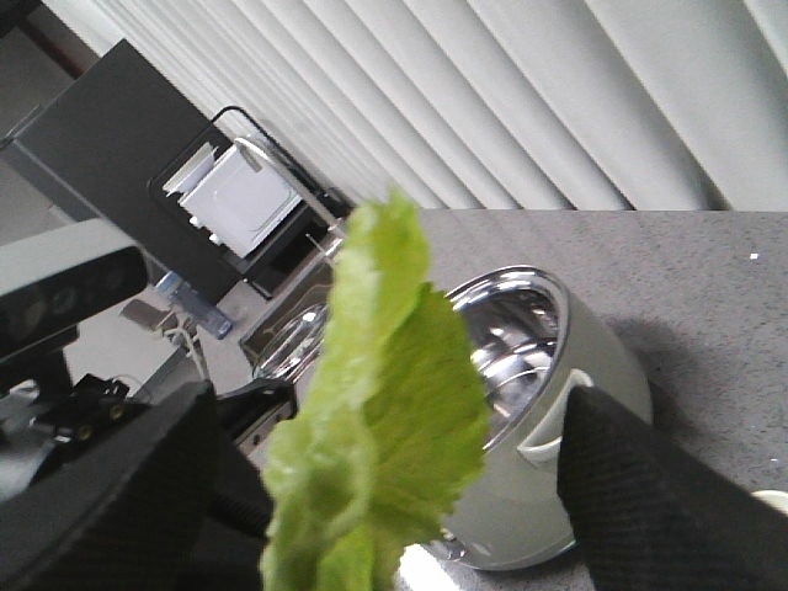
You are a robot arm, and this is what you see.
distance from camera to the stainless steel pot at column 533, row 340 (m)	0.596
